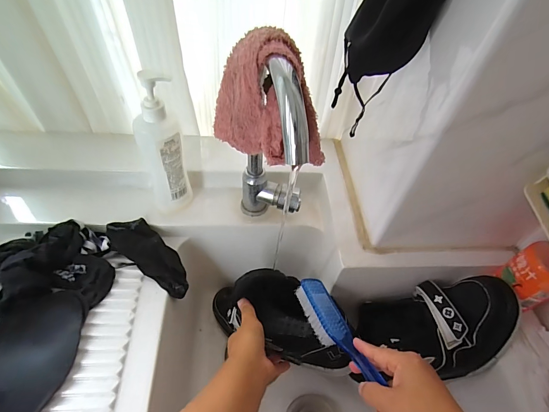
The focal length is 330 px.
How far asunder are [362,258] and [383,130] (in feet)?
0.958

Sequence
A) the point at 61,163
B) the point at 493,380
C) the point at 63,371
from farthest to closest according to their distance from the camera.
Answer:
the point at 61,163 > the point at 493,380 > the point at 63,371

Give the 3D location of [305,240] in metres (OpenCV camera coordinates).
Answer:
(0.057, 0.063, 0.598)

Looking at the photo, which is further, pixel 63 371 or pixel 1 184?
pixel 1 184

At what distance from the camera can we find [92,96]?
1.855ft

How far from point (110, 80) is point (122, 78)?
21 mm

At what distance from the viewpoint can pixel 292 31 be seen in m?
0.558

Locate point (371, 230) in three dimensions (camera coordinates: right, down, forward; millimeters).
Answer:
(150, 37, 506)

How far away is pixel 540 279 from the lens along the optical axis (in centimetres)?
41.7

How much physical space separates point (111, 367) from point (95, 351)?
3.3 cm

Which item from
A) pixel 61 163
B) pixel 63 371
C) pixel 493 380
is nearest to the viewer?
pixel 63 371

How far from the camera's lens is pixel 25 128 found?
62.0cm

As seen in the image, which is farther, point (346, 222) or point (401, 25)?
point (346, 222)

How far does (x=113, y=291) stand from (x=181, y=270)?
103mm

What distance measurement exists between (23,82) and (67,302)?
0.368 meters

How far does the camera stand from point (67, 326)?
42.3 cm

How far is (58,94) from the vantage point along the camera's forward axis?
0.566 metres

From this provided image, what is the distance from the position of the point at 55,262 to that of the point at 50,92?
295 mm

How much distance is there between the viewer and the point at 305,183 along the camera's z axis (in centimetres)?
61.4

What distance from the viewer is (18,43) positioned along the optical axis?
48.5cm

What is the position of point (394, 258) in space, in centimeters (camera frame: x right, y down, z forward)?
(18.3, 8.0, 49.8)

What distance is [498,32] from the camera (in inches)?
10.32

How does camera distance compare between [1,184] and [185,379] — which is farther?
[1,184]
